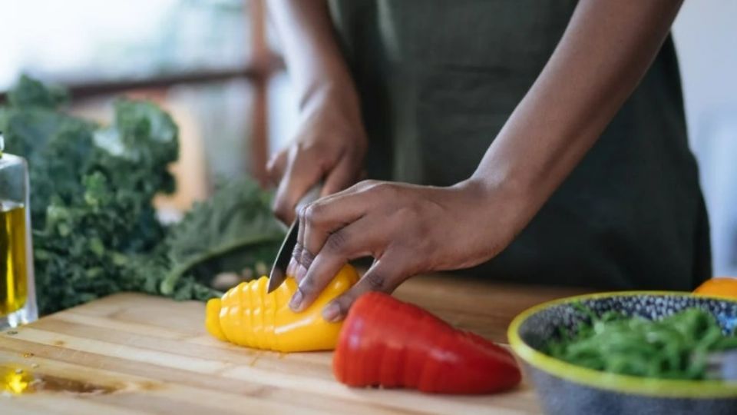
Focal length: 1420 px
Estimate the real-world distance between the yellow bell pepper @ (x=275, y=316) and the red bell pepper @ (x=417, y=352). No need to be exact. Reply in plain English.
~11 cm

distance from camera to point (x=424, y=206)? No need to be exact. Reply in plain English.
83 cm, roughly.

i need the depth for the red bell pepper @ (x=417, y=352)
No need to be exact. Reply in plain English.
Estimated at 78 cm.

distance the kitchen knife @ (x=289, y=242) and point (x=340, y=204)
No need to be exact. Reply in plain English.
Approximately 7 cm.

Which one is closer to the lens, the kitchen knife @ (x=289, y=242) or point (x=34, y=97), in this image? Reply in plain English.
Should be the kitchen knife @ (x=289, y=242).

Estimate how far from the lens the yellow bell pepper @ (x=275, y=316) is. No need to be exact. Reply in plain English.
85 cm.

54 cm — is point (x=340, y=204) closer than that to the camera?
no

